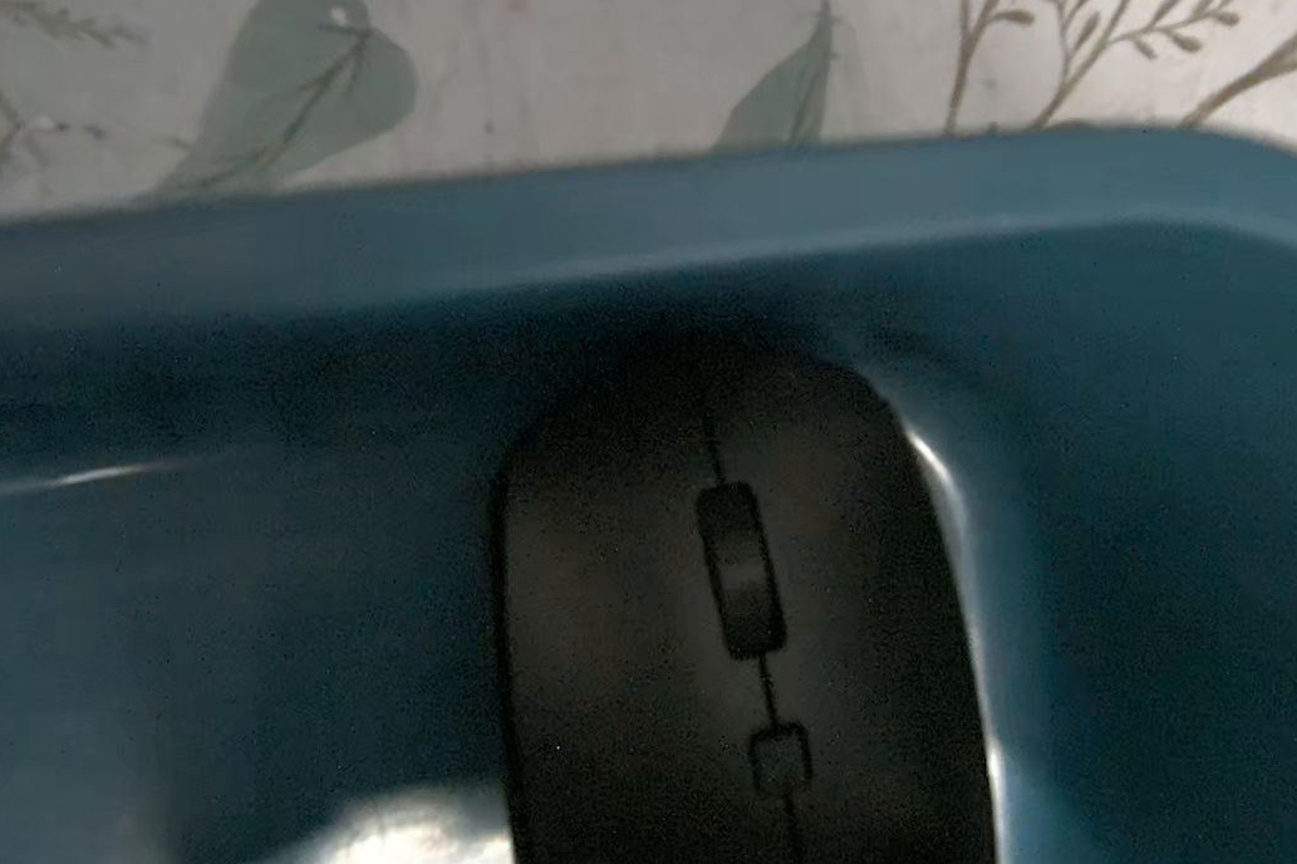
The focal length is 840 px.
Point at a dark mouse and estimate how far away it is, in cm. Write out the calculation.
Location: (747, 739)
Edge pixels: (510, 788), (981, 731)
Size in pixels = sqrt((981 - 510)**2 + (788 - 731)**2) = 474 px
Physical size ~ 5.1 cm
Distance from the camera = focal length * physical size / size in pixels = 840 * 5.1 / 474 = 9.0 cm
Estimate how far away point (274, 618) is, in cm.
10.5
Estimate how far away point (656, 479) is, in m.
0.089
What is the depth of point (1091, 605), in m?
0.108
